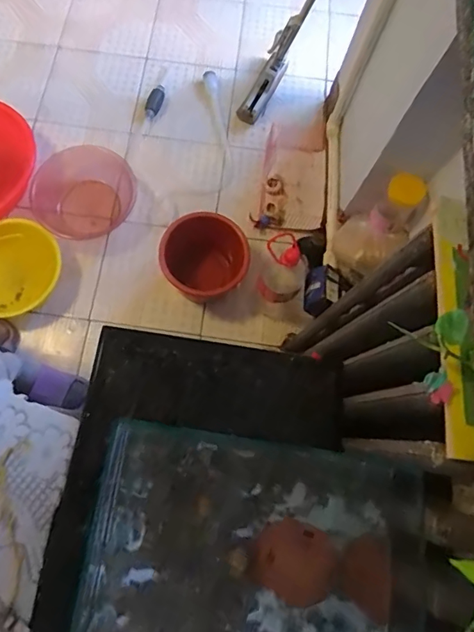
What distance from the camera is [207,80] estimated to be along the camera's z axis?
1.433 meters

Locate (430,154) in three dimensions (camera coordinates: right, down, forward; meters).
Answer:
(0.419, -0.360, 1.058)

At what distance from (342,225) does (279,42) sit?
563 mm

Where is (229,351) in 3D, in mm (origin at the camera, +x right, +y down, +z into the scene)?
(-15, 49, 751)

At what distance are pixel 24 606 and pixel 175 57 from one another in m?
1.414

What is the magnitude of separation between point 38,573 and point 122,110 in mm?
1219

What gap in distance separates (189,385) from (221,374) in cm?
5.1

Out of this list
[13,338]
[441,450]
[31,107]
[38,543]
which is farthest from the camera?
[31,107]

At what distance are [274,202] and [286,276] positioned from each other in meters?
0.225

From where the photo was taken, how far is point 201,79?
1.434 m

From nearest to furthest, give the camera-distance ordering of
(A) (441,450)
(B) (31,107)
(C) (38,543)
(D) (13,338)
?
(A) (441,450) → (C) (38,543) → (D) (13,338) → (B) (31,107)

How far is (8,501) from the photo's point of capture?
668 millimetres

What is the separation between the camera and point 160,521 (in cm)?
60.7

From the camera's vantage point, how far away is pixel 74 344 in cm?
126.1

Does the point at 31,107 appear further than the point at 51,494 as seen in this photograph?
Yes

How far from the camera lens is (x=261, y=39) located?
1.475 m

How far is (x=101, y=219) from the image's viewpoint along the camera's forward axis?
1.316 metres

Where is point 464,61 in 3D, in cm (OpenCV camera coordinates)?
(25.2, -28.6, 52.8)

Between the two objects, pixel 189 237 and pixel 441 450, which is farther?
pixel 189 237

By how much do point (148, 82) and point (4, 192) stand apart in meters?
0.549

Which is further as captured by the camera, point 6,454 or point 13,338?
point 13,338

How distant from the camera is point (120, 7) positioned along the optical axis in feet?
4.698

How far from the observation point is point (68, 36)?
4.604 feet
